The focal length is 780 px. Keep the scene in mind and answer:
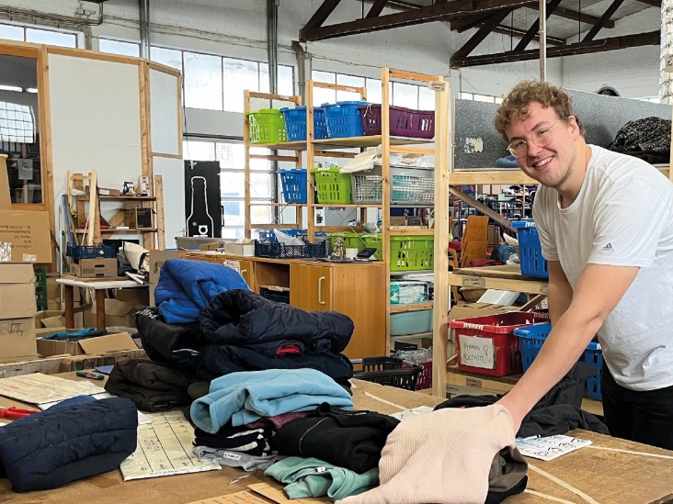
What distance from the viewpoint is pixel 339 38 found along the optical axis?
1395 centimetres

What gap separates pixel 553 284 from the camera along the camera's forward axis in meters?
2.10

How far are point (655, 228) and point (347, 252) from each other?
15.2ft

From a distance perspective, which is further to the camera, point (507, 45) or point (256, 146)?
point (507, 45)

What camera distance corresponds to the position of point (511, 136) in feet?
5.77

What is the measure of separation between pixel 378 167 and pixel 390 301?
113cm

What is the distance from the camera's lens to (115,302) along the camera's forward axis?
785 cm

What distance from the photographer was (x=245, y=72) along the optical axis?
42.9 ft

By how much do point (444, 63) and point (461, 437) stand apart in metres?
15.1

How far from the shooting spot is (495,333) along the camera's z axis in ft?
11.5

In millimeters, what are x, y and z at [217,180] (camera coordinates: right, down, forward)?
(-1745, -1057, 11681)

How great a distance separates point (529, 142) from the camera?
1.73 m

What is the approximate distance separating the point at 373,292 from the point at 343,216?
7741 millimetres

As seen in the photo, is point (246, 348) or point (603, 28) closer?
point (246, 348)

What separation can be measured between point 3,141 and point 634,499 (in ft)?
27.4

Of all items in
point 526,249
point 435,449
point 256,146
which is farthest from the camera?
point 256,146

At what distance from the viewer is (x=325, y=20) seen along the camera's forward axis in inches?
531

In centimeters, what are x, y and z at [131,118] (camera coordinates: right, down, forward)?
(-236, -154, 922)

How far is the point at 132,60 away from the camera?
30.2 feet

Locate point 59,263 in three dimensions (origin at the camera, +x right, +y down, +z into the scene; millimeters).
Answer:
(-3003, 130, 8752)

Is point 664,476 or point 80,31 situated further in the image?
point 80,31

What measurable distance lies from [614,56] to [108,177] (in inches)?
452

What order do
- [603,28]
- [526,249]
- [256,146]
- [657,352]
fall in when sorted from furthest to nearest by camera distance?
[603,28], [256,146], [526,249], [657,352]
